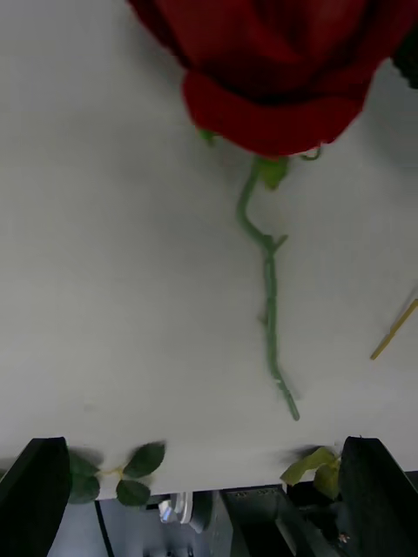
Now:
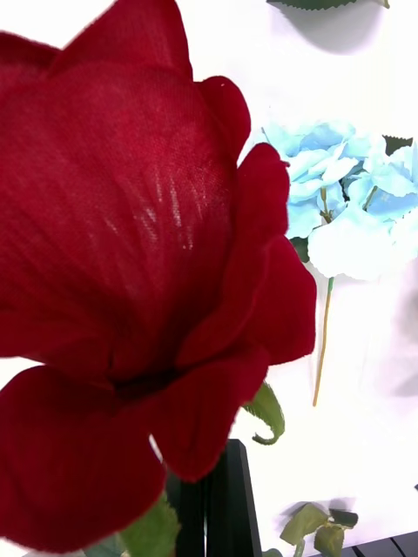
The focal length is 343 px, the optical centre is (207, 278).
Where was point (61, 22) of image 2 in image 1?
out of view
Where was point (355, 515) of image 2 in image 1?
hidden
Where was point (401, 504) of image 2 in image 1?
[417, 451]
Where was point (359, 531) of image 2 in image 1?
hidden
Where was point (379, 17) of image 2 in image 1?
out of view
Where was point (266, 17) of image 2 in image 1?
out of view
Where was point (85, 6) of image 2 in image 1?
out of view
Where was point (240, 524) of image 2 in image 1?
moved
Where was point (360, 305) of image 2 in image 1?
out of view
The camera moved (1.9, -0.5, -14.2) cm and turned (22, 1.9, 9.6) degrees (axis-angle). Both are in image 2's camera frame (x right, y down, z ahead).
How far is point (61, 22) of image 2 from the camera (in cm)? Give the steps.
Same point in image 1: out of view, so can't triangulate
Estimated depth ≈ 23.9 cm
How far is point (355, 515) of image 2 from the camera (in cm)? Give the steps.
Same point in image 1: hidden, so can't triangulate
Estimated depth ≈ 40.5 cm
